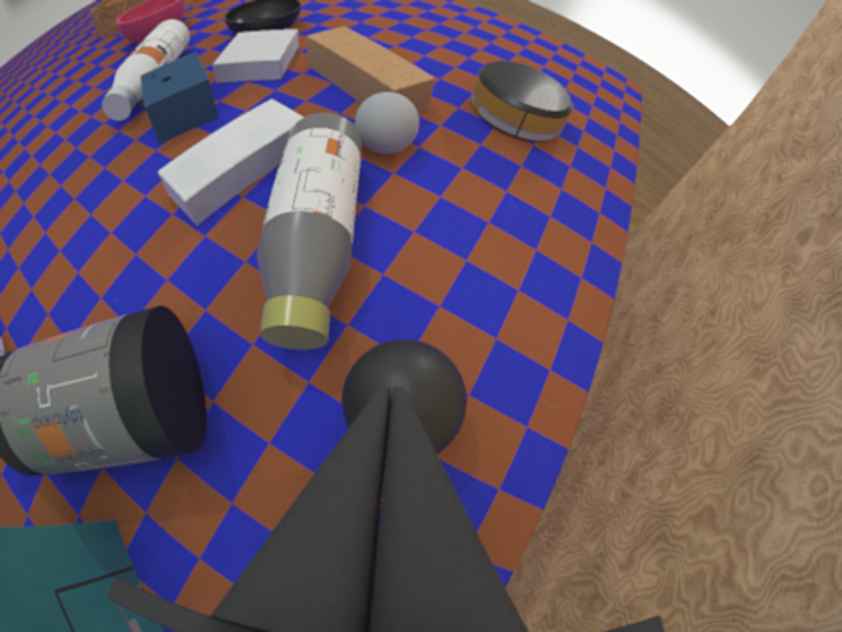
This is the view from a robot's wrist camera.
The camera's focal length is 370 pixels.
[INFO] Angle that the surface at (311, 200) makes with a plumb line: 82°
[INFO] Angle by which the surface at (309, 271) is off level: 31°
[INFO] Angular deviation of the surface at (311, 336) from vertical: 0°
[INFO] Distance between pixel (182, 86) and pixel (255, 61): 3.0 in
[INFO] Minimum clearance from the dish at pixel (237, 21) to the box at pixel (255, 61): 0.4 in
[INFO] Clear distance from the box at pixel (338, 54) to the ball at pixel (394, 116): 0.2 in
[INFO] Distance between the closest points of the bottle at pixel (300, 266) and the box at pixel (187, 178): 0.4 in
